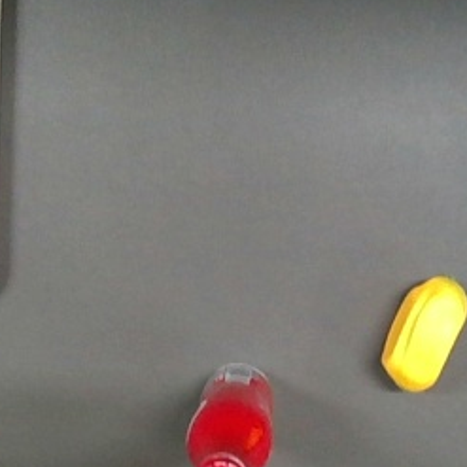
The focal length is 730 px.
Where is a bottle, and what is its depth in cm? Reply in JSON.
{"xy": [229, 441], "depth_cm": 40.6}
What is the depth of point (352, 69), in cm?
50.7
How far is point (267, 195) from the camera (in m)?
0.524
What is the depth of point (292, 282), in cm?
53.6
